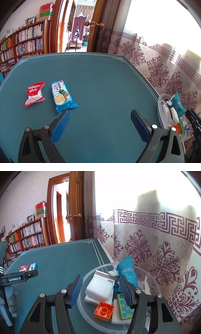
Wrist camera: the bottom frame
Can you tell how far the orange brick at <104, 310> is from the camera (cm)? Number only. 12.3
Can you tell how far the green dotted block at <125, 306> is from the camera (cm)? Number only. 12.5
What's farther from the viewpoint: the white sponge at <99, 287> or the surface at <115, 244>? surface at <115, 244>
The teal cloth at <126, 268>: more than 8 cm from the lens or not? yes
How far is the surface at <89, 273> from me, looking through this camera (cm)? Number only. 23.0
distance camera the surface at <84, 222>
In cm, please. Number only. 106.8
Which is the far one, the surface at <126, 230> or the surface at <52, 283>? surface at <126, 230>
